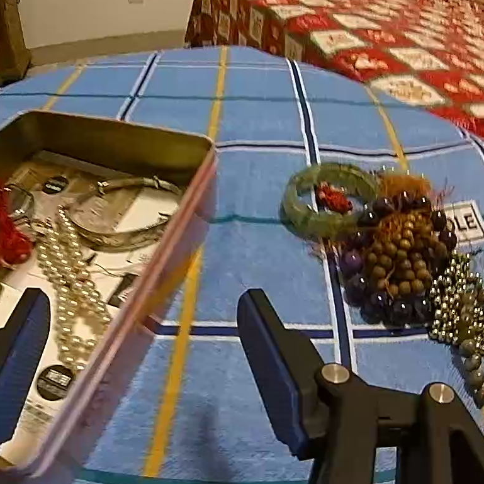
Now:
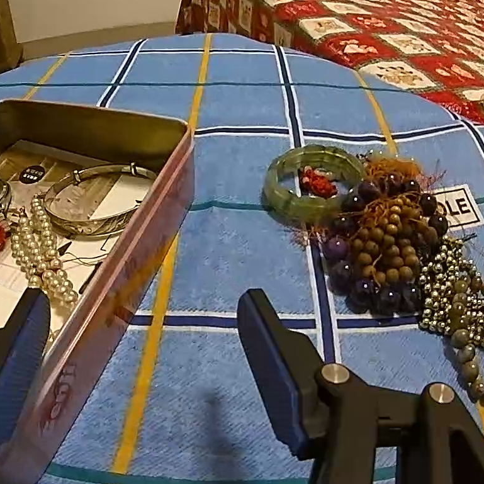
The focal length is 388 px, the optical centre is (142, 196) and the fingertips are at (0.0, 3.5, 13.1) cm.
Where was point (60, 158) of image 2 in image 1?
[82, 170]
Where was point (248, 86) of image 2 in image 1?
[265, 101]
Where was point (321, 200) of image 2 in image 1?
[337, 215]
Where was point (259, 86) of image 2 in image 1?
[275, 101]
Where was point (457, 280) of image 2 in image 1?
[465, 293]
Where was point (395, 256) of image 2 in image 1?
[407, 270]
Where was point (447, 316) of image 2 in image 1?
[455, 327]
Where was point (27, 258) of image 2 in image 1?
[55, 269]
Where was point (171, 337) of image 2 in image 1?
[197, 347]
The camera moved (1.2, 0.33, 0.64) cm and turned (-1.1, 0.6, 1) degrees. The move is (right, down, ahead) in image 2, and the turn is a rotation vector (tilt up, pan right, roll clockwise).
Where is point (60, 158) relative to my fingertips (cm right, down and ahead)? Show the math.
In image 1: (82, 170)
Lens distortion: too large to triangulate
Depth ≈ 26.9 cm
Right of the camera = (x - centre x) · depth / focal length = (60 - 142) · 26.9 / 388 = -5.7 cm
Down from the camera = (y - centre y) · depth / focal length = (158 - 196) · 26.9 / 388 = -2.6 cm
From the fingertips = (right, down, depth) - fingertips = (-5.7, -2.6, 26.9) - (0.0, 3.5, 13.1) = (-5.7, -6.1, 13.8) cm
Is that point where the fingertips would close? no
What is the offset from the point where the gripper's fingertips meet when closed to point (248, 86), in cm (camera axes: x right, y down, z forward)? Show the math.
In image 1: (265, 101)
Lens distortion: too large to triangulate
Depth ≈ 32.5 cm
Right of the camera ≈ 9.5 cm
Down from the camera ≈ -9.7 cm
From the fingertips = (right, down, depth) - fingertips = (9.5, -9.7, 32.5) - (0.0, 3.5, 13.1) = (9.5, -13.2, 19.4) cm
Is that point where the fingertips would close? no
